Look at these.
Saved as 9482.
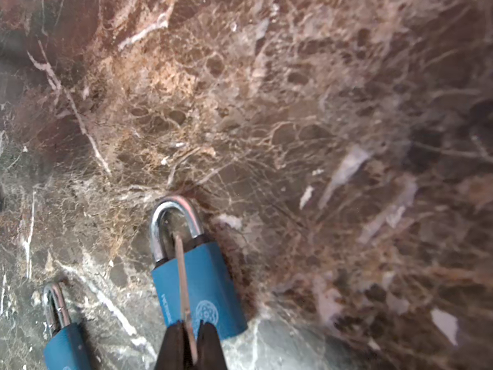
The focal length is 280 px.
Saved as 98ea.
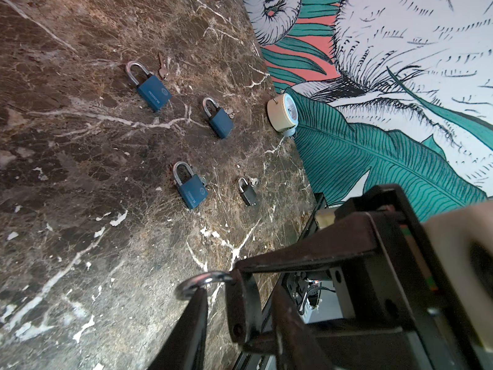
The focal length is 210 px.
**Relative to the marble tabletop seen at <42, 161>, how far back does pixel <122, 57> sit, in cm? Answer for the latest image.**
Looks like 8.0 cm.

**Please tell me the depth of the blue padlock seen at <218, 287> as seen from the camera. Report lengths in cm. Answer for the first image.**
Around 11.1 cm.

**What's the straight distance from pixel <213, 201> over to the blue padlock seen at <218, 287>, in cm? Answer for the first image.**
About 3.5 cm, straight-line.

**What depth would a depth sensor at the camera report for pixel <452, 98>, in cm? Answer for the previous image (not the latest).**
About 9.4 cm.

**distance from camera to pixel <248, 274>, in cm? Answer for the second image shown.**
About 12.3 cm from the camera.

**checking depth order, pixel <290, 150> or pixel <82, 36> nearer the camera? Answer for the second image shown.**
Pixel <82, 36> is closer to the camera.

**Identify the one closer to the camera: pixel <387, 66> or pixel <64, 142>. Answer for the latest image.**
pixel <64, 142>

